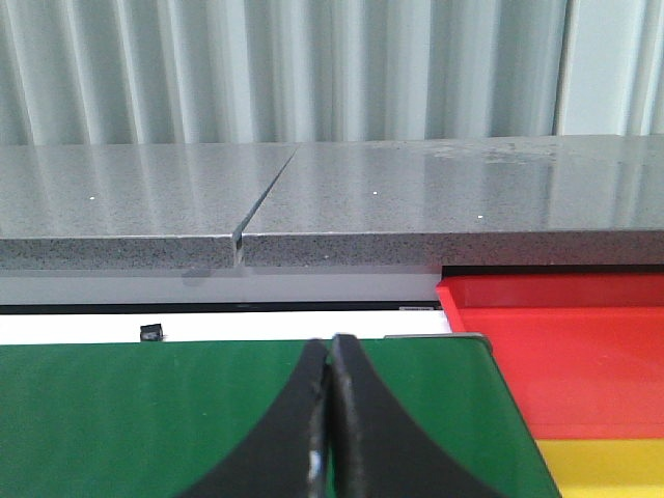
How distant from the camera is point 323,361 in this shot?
0.324 feet

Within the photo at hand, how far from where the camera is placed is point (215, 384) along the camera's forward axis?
1.111ft

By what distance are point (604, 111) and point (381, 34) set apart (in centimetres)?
47.9

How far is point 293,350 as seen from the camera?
37.2 cm

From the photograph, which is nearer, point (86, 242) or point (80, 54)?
point (86, 242)

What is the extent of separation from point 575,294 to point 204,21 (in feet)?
2.936

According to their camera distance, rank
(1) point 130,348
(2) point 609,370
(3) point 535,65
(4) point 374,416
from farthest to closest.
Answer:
(3) point 535,65
(2) point 609,370
(1) point 130,348
(4) point 374,416

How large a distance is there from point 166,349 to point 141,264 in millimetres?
198

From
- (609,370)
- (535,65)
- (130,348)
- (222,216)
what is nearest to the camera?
(130,348)

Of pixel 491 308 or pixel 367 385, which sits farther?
pixel 491 308

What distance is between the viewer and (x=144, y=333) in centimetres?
51.4

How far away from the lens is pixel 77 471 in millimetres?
272

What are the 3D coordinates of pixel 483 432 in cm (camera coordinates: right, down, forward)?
(8.7, 10.9, 28.9)

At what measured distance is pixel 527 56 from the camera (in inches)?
40.93

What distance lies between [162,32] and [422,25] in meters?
0.534

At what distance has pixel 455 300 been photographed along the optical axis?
557 millimetres

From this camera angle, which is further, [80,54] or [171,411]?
[80,54]

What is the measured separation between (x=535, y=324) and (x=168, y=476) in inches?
15.57

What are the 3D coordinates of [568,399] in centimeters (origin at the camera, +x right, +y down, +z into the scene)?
(19.3, 13.1, 41.5)

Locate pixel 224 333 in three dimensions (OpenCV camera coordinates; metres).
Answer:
(-0.108, 0.101, 0.534)

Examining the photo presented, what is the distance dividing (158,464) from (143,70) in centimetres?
99.9

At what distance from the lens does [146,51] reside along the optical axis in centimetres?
108.7

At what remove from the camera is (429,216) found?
1.890 ft
